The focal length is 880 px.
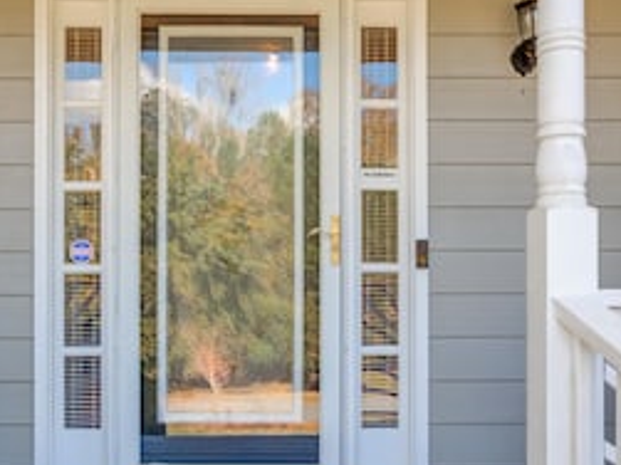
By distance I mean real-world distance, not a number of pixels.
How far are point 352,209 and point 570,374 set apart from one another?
1.61 metres

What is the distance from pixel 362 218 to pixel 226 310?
2.04 ft

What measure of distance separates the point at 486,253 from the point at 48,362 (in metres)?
1.70

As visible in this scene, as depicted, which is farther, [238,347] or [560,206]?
[238,347]

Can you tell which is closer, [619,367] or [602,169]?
[619,367]

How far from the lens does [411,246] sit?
3.35 meters

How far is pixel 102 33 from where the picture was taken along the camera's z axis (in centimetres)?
329

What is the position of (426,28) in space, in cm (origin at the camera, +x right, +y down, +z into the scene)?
(43, -76, 337)

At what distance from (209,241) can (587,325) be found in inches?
74.1

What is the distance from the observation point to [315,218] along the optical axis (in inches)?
132

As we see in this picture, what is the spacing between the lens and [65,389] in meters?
3.23

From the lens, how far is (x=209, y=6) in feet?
10.9

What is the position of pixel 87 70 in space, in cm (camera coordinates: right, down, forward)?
(-84, -61, 328)

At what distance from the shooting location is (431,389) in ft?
11.0

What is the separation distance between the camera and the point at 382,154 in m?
3.36

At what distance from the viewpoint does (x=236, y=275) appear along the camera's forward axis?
3341 millimetres

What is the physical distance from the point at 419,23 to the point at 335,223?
0.81 metres

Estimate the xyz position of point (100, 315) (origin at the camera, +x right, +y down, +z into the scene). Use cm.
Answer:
(-80, 31, 325)

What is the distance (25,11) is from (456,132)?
167 centimetres

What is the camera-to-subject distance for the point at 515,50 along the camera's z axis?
332cm

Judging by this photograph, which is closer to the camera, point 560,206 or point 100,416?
point 560,206
